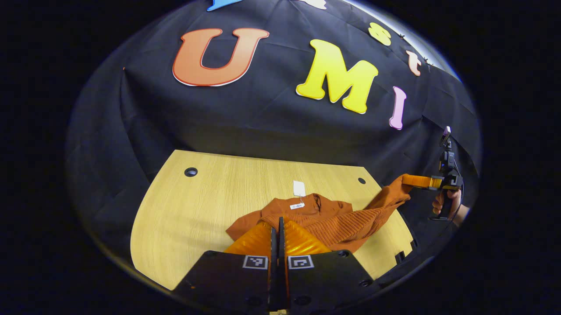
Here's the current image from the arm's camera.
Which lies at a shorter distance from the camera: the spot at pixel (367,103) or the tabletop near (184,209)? the tabletop near (184,209)
